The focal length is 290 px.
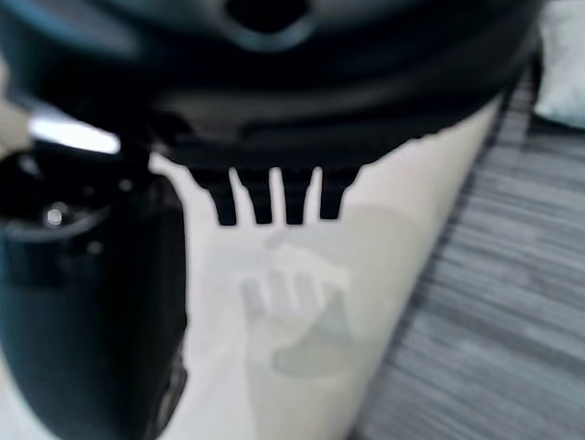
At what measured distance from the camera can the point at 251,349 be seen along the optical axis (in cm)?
25.1

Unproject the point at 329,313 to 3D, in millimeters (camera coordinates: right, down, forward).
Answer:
(32, 82, 252)

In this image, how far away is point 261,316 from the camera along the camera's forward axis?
26.2 centimetres

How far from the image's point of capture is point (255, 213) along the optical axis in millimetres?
130

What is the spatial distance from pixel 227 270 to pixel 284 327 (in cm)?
8.0

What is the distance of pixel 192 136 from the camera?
0.06 metres

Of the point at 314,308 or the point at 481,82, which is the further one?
the point at 314,308

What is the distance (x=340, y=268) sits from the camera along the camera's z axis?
0.27 m

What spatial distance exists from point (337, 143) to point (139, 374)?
0.252ft

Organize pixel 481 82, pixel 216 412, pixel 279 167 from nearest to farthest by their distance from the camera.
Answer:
pixel 481 82
pixel 279 167
pixel 216 412

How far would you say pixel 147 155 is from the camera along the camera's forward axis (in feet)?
0.23

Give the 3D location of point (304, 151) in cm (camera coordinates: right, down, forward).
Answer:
(0.3, -1.6, 6.9)

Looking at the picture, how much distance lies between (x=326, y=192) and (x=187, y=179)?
0.24 m

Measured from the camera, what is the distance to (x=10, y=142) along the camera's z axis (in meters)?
0.43

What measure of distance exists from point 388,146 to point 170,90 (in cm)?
4.7

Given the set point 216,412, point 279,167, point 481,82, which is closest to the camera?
point 481,82

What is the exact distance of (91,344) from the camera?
0.211ft

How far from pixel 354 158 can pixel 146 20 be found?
0.05 metres

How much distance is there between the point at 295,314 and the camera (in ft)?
0.84

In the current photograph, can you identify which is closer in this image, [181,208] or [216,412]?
[181,208]

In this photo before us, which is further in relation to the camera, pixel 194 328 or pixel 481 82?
pixel 194 328

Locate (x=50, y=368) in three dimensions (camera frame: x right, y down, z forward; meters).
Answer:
(-0.055, 0.034, 0.064)

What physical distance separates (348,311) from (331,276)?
0.03 m
